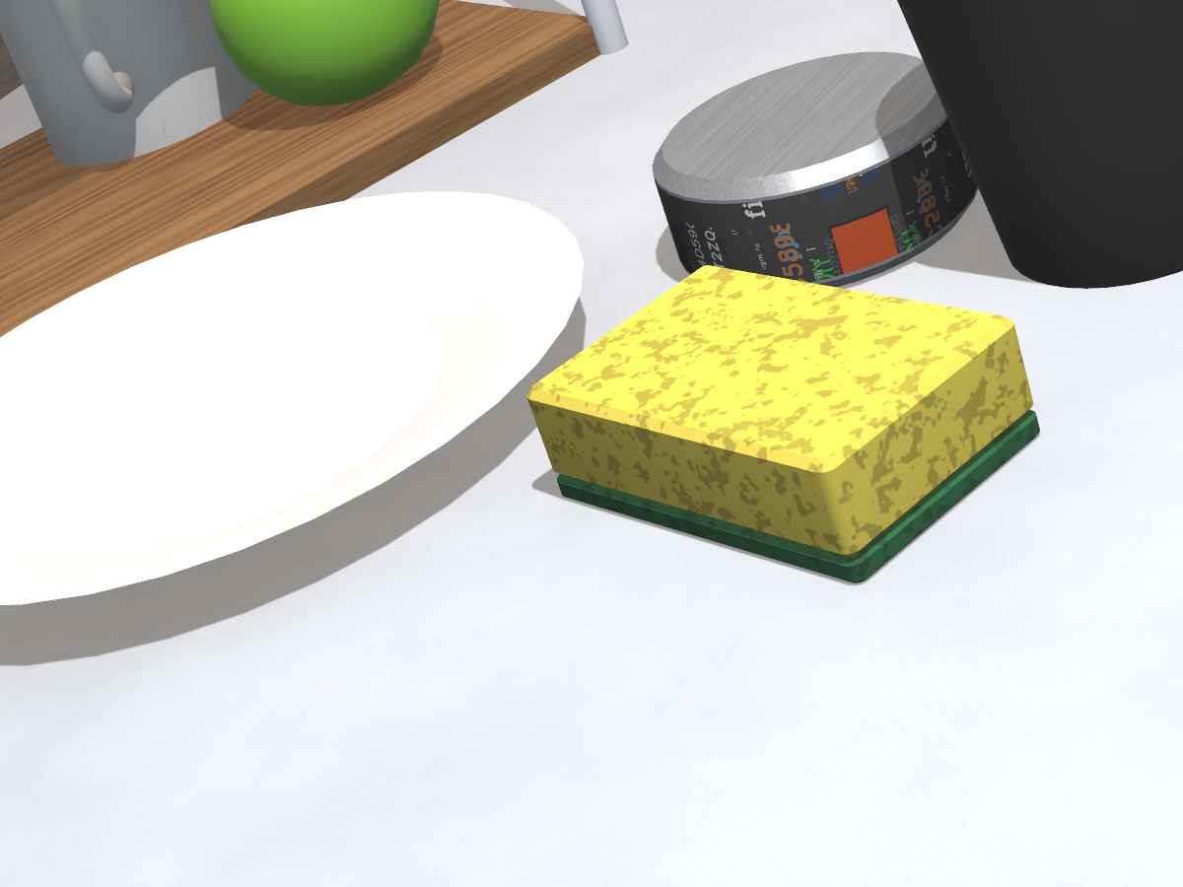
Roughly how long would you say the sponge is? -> 110 millimeters
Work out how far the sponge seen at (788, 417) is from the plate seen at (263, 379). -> 216 millimeters
